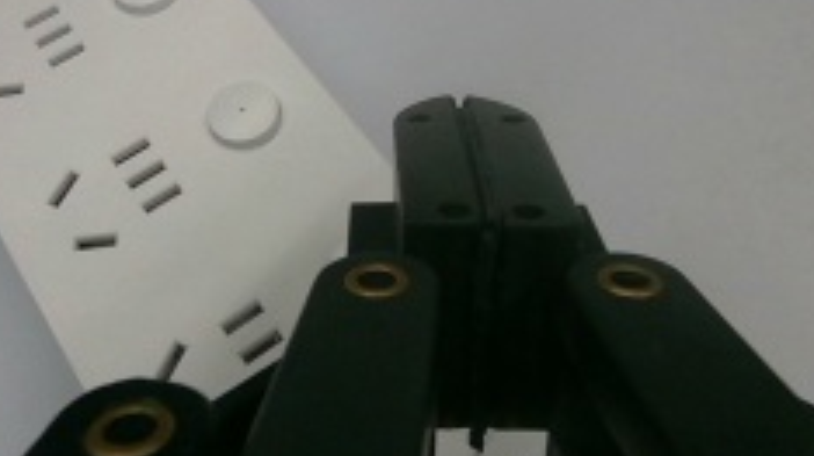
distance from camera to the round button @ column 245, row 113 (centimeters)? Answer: 14.8 cm.
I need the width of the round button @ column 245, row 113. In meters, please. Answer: Something like 0.014 m.
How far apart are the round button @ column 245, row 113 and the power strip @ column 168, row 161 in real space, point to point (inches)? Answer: roughly 0.7 in
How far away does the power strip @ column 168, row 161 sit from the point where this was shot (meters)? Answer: 0.145 m.
